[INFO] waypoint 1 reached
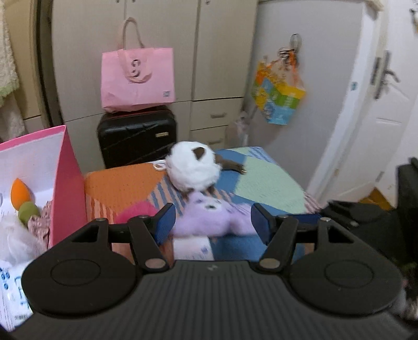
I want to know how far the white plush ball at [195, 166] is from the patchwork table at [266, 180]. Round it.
6 in
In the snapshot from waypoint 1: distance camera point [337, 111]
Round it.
24 in
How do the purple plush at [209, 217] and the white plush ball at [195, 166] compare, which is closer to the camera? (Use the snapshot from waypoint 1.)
the purple plush
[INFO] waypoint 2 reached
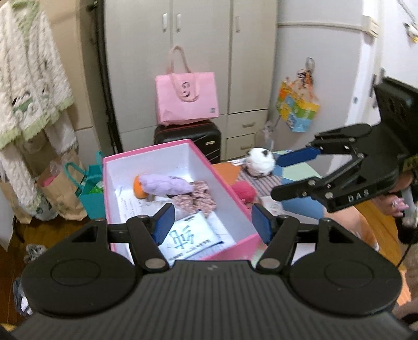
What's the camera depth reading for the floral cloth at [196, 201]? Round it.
16 in
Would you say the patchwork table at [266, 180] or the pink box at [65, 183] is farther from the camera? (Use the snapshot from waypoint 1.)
the patchwork table
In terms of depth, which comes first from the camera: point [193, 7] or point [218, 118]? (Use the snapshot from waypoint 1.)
point [193, 7]
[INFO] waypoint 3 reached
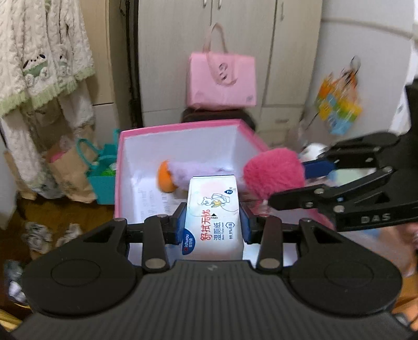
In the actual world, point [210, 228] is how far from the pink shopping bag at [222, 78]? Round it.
33 in
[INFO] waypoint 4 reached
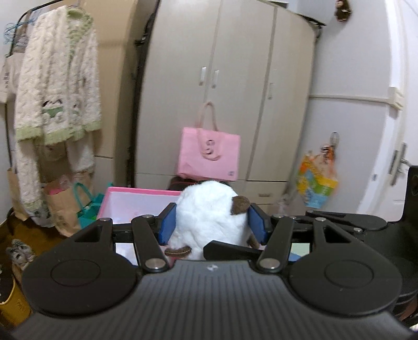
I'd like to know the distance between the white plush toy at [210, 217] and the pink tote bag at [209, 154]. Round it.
35 in
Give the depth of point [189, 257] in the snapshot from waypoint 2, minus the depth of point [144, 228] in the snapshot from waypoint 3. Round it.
9 in
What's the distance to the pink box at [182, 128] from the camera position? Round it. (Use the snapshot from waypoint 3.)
12 in
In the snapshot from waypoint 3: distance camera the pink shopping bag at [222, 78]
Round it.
33 in
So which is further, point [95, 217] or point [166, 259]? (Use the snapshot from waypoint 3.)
point [95, 217]
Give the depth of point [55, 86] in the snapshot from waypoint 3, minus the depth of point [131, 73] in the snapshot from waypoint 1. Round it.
-7 in
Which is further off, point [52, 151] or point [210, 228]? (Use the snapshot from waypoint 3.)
point [52, 151]
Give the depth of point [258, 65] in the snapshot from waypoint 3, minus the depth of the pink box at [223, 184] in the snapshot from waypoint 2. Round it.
24 in
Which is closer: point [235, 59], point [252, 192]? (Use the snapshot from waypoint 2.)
point [252, 192]
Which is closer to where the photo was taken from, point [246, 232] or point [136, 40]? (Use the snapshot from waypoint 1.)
point [246, 232]
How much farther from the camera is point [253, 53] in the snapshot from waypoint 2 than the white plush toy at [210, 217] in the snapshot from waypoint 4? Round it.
38 in
